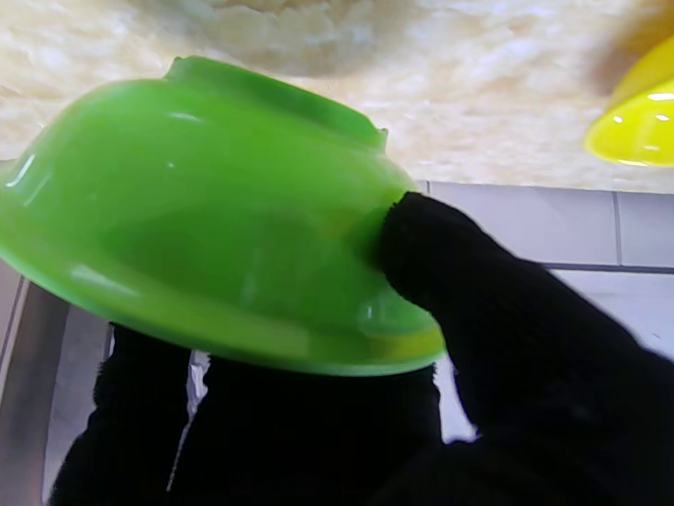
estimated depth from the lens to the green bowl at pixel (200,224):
7.9 centimetres.
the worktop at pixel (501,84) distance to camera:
26.8 centimetres.
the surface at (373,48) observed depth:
22.8 centimetres.
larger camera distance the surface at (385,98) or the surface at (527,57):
The surface at (385,98).
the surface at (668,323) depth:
50.9 centimetres.
